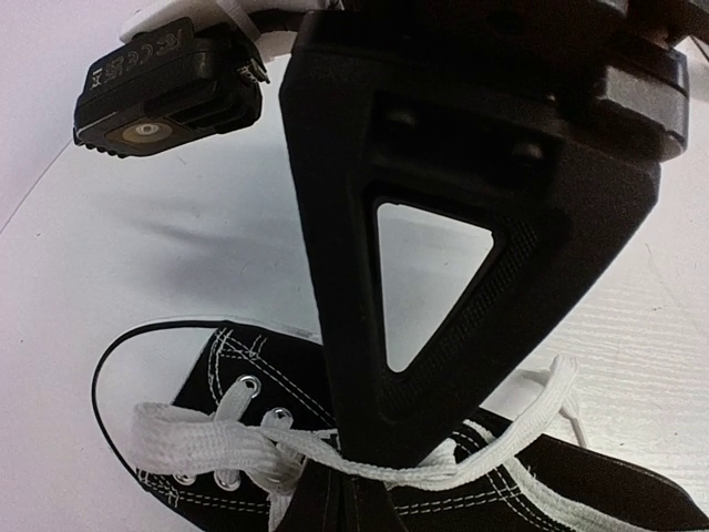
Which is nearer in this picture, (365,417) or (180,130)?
(365,417)

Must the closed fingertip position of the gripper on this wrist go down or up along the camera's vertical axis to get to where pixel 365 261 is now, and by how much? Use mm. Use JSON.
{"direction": "up", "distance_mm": 52}

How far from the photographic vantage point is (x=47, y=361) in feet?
0.629

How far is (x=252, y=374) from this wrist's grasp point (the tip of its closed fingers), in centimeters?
5.1

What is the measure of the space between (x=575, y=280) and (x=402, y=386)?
38 millimetres

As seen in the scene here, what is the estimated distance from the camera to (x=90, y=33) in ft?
1.218

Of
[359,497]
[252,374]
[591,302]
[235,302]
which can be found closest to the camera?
[359,497]

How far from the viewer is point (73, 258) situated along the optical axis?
0.240m

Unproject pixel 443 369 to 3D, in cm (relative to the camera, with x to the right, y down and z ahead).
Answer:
(1.8, 2.0, 6.6)

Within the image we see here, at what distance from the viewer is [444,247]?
182mm

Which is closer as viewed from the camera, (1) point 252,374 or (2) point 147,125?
(2) point 147,125

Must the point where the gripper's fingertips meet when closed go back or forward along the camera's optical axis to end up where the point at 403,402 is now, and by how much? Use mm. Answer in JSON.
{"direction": "back", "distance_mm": 23}

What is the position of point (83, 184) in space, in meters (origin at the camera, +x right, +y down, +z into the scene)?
(-0.249, -0.071, 0.295)

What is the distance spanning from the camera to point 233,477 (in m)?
0.102

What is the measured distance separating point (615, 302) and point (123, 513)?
259mm

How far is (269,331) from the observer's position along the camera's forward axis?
14.5 centimetres

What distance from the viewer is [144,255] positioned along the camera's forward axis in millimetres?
222

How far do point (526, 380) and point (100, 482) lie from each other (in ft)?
0.699

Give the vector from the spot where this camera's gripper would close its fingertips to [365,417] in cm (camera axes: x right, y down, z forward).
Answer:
(0.4, -2.0, -2.1)

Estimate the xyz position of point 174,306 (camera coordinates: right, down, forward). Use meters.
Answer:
(-0.095, 0.026, 0.195)

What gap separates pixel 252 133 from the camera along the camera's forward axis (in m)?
0.269

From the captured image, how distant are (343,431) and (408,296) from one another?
0.103m

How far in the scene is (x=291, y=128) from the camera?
0.187 feet

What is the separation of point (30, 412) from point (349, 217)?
0.258 meters

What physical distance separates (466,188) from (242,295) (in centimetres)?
15.5

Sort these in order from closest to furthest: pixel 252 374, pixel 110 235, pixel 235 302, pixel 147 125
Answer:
pixel 147 125
pixel 252 374
pixel 235 302
pixel 110 235

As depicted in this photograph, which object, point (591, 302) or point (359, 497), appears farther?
point (591, 302)
